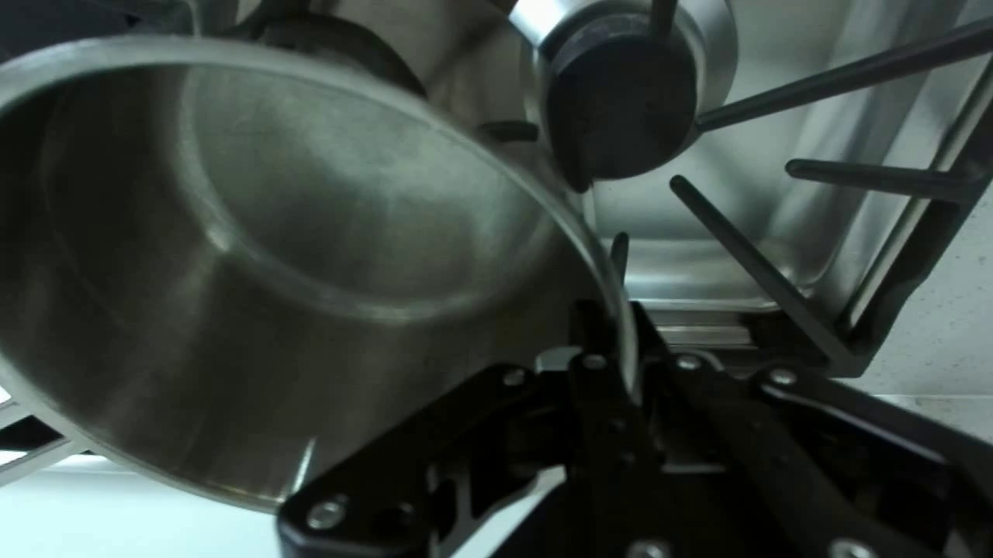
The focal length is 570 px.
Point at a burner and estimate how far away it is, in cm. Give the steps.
Pixel: (622, 90)
Edges: (548, 115), (695, 75)
Apparent size = sqrt((695 - 548)**2 + (115 - 75)**2) = 152 px
Real size ~ 6.4 cm
Distance from the camera = focal length * real size / apparent size = 570 * 6.4 / 152 = 24.0 cm
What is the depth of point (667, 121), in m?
0.25
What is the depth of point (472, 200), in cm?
20.9
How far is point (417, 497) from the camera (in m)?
0.09
